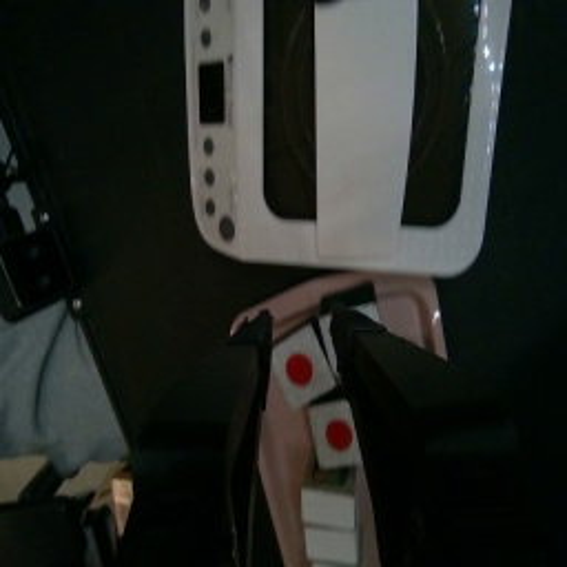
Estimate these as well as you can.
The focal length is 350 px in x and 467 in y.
| the white sushi roll located at (x=335, y=437) observed depth (inches) | 9.7 |
| depth to the point at (x=344, y=521) (inches) | 9.4 |
| farthest of the point at (x=120, y=289) and the point at (x=317, y=399) | point at (x=120, y=289) |
| camera depth of the point at (x=521, y=364) (inches) | 9.4 |
| camera range to the point at (x=269, y=260) (inches) | 10.0 |
| the point at (x=171, y=209) camera range (inches) | 10.6 |
